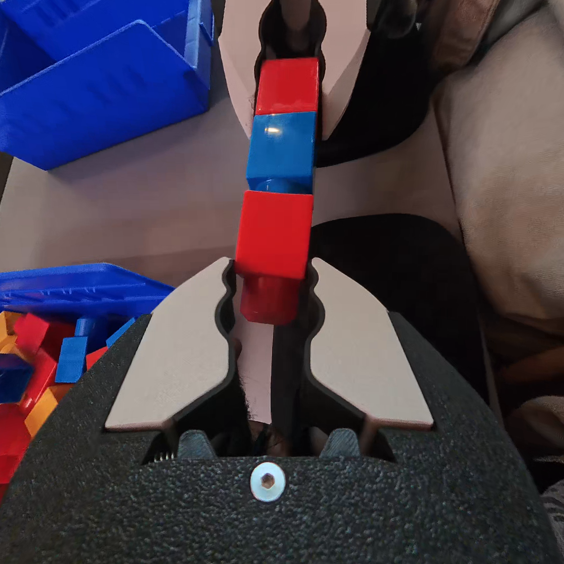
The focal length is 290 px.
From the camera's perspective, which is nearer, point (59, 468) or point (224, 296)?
point (59, 468)

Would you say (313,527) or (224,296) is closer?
(313,527)

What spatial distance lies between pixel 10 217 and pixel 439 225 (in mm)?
525

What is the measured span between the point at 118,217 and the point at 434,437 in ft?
1.155

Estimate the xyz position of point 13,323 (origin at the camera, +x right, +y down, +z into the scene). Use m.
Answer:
(-0.278, 0.043, 0.285)

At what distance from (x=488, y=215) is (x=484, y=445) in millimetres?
168

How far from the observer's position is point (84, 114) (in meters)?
0.299

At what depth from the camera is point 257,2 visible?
154 millimetres

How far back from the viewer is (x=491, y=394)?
0.550 feet

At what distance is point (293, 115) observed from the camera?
0.142 meters

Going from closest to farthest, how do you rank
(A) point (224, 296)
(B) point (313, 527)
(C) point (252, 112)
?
(B) point (313, 527) → (A) point (224, 296) → (C) point (252, 112)

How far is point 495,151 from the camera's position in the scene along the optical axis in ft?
0.602

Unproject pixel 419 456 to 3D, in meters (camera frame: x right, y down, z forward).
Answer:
(0.026, 0.034, 0.058)

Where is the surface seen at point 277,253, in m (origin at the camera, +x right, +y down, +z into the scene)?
(-0.003, -0.012, 0.126)

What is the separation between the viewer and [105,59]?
0.798ft

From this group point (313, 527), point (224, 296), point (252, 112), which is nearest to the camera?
point (313, 527)

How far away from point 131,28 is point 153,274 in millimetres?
200

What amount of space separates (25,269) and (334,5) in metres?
0.422

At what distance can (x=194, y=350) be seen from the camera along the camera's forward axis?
0.079 meters

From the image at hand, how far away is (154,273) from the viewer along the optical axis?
280 mm

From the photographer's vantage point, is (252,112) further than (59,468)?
Yes

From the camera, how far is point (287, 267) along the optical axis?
0.408 feet

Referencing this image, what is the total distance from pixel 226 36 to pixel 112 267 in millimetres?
142
